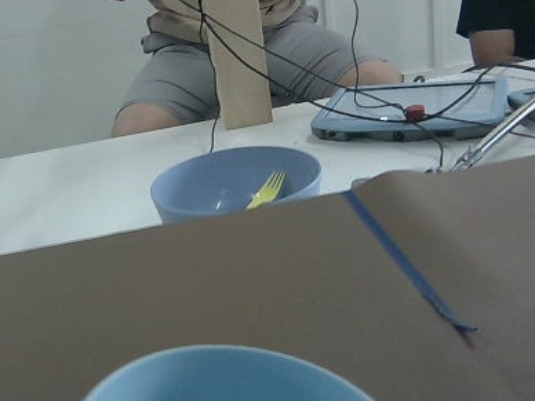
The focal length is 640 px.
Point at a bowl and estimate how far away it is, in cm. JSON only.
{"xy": [208, 185], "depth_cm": 80.2}
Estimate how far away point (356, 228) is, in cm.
55.8
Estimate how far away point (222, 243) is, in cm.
57.4
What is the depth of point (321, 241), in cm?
54.5
